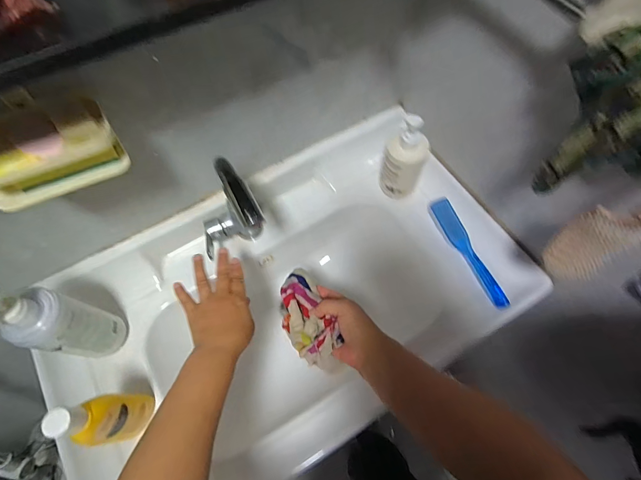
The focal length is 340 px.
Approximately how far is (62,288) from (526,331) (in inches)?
39.10

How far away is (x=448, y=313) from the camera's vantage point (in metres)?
0.641

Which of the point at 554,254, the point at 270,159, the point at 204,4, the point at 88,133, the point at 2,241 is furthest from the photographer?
the point at 270,159

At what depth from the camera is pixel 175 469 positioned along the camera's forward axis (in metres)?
0.309

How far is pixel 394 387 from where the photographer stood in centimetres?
38.2

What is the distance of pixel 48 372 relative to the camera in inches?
22.19

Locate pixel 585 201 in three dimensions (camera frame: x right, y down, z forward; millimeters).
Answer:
(378, -55, 465)

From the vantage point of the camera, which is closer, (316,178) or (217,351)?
(217,351)

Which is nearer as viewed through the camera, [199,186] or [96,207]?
[96,207]

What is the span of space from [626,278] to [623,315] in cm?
8.7

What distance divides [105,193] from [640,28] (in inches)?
26.58

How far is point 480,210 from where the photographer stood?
0.659m

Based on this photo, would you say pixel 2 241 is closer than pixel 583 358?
Yes

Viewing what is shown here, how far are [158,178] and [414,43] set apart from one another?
497 mm

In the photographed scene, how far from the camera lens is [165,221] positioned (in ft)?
2.118

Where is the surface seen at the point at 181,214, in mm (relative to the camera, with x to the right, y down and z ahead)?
(-261, -48, 651)

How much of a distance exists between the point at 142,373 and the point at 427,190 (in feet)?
2.127

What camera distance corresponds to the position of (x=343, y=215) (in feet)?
2.433

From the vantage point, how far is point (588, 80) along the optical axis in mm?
324

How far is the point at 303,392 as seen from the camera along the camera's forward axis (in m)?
0.580

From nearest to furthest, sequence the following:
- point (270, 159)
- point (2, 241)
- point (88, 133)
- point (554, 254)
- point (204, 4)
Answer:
point (204, 4), point (88, 133), point (554, 254), point (2, 241), point (270, 159)

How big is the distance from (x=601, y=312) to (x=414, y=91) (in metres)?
0.506

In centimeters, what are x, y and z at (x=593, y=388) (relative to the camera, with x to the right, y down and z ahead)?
(58.3, 31.7, 67.8)
